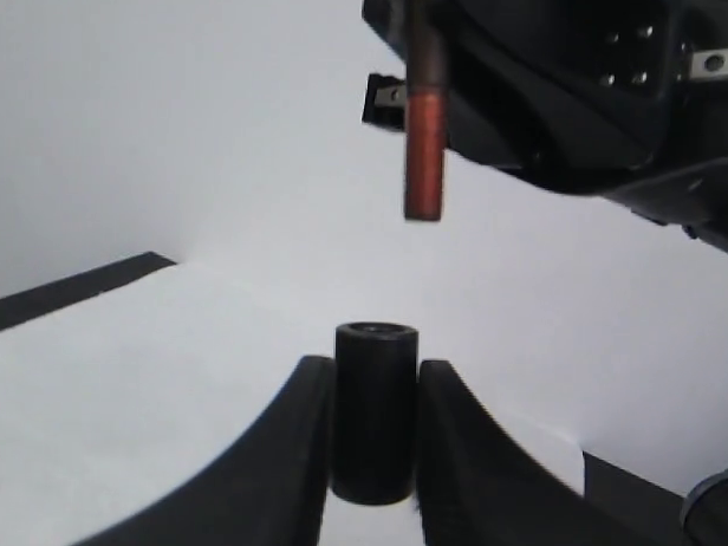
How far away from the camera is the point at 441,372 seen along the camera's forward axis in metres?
0.11

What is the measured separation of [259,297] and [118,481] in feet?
1.26

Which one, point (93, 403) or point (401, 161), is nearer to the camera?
point (93, 403)

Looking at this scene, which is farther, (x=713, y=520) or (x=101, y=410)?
(x=101, y=410)

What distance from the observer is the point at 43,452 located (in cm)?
46.1

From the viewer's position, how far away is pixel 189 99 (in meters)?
0.77

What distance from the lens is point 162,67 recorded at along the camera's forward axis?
77.0cm

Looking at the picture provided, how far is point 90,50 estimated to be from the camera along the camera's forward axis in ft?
2.61

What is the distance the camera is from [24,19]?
816 mm

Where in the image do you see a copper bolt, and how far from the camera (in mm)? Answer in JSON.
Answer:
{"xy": [423, 129], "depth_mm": 117}

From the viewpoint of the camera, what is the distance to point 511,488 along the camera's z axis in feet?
0.24

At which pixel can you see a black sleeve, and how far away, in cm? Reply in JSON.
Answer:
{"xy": [372, 417], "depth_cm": 11.1}

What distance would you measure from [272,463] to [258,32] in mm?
723

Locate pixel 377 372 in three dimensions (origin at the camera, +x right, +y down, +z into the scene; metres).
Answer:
(0.003, 0.019, 0.111)

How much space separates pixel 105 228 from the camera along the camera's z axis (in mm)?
877

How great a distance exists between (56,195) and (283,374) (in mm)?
498

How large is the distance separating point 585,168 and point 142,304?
64.2 centimetres

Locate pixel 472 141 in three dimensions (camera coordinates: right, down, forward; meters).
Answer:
(0.033, -0.040, 0.174)

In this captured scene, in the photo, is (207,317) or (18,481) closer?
(18,481)
